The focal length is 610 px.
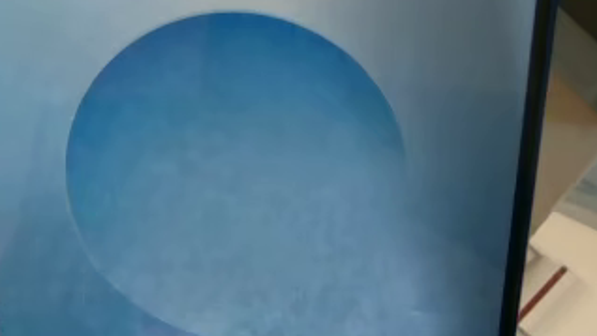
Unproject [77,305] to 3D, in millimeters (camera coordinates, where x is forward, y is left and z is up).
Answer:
(83, 31, -19)

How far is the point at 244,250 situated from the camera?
8.3 centimetres

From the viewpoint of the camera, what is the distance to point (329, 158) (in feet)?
0.262

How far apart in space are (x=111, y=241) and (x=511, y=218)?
5.4 cm

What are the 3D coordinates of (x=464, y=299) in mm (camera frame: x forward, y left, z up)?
(86, -23, -18)

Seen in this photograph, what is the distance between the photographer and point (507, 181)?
0.082m

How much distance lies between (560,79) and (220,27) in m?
1.037

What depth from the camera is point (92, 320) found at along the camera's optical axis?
0.275ft

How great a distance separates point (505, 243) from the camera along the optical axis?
0.277ft

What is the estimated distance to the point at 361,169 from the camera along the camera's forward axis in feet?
0.263

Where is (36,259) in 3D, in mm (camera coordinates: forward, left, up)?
(81, 36, -13)

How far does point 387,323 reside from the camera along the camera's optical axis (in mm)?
87

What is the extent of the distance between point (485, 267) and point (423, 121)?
0.023 metres

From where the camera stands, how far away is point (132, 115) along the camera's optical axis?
77 mm

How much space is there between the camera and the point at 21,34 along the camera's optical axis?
73 millimetres

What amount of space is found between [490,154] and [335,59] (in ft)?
0.078

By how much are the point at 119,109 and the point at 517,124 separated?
50 mm
